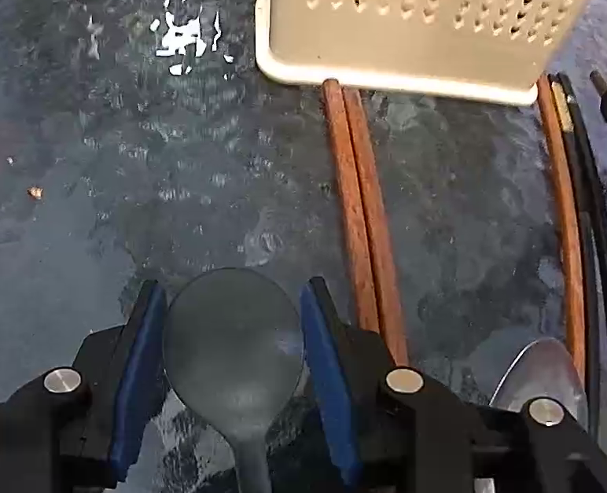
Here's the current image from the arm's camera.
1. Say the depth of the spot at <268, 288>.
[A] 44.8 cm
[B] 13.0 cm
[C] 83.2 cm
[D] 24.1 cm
B
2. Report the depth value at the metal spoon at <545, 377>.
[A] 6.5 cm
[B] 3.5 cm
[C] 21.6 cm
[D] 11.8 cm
D
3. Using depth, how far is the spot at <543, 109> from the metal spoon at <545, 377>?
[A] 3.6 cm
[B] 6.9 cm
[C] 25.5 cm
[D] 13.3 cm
D
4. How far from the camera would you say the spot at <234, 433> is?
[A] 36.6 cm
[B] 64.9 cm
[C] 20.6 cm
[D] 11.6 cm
D
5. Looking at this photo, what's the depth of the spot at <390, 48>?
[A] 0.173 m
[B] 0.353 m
A
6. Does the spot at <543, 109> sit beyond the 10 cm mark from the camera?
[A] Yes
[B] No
A
